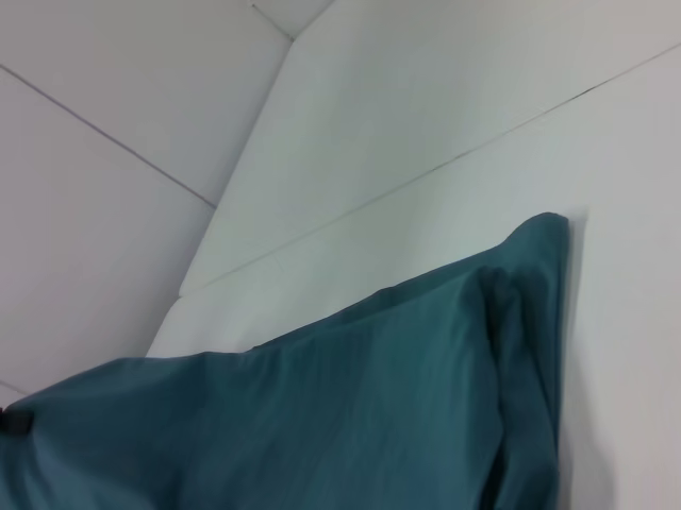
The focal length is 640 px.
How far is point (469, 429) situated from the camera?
33.9 cm

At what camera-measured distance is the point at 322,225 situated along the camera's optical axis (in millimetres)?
680

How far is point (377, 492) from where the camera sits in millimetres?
380

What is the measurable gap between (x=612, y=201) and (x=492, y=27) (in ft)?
1.020

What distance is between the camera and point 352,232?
615 millimetres

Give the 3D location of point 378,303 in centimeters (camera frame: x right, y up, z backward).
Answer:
(2.5, -3.5, -50.5)

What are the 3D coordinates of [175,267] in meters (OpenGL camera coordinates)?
(-0.283, -0.015, -1.064)

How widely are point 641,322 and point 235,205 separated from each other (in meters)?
0.764

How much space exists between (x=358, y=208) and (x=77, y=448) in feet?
1.054

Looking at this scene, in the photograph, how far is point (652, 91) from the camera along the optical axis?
0.390 metres

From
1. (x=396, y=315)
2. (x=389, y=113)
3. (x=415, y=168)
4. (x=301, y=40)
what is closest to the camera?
(x=396, y=315)

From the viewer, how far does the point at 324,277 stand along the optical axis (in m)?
0.611

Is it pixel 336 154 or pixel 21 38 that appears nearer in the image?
pixel 336 154

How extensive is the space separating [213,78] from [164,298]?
41.3 cm

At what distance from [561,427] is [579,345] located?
0.044 metres

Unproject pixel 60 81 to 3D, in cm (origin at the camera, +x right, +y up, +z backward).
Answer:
(-44.4, 27.5, -100.8)

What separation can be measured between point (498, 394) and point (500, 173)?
193 mm

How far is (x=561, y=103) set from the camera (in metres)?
0.459

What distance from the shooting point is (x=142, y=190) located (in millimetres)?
1057

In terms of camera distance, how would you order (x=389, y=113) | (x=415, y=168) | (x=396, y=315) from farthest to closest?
(x=389, y=113)
(x=415, y=168)
(x=396, y=315)

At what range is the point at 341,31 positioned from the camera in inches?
41.40

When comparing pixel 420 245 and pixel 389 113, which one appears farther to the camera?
pixel 389 113

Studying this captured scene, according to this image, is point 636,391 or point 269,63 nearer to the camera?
point 636,391
